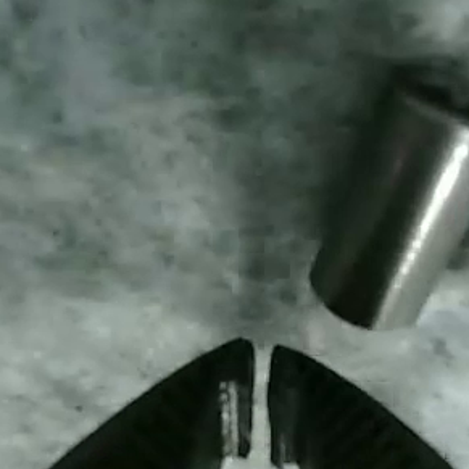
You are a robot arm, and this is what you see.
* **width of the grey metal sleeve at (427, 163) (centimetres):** 1.8
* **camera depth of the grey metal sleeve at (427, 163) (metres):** 0.096
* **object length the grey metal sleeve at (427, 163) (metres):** 0.038
